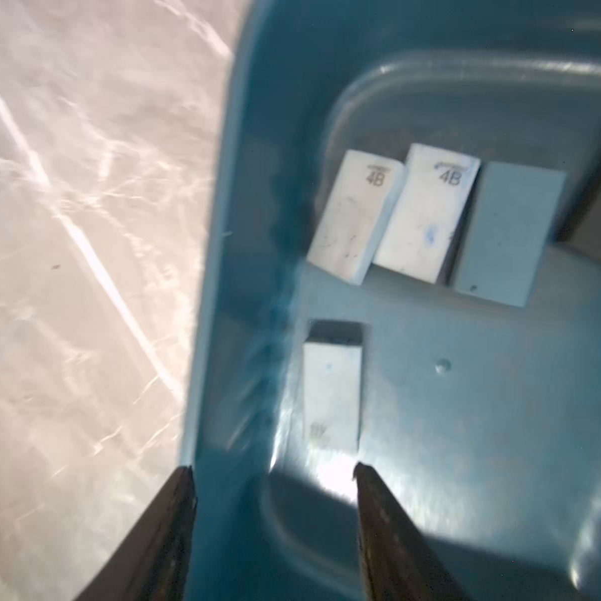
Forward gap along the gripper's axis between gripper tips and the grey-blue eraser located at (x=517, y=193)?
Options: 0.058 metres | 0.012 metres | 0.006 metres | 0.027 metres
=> 0.058 metres
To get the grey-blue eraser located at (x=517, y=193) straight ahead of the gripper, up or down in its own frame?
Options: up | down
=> up
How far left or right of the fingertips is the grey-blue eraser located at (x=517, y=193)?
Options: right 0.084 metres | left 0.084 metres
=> right 0.084 metres
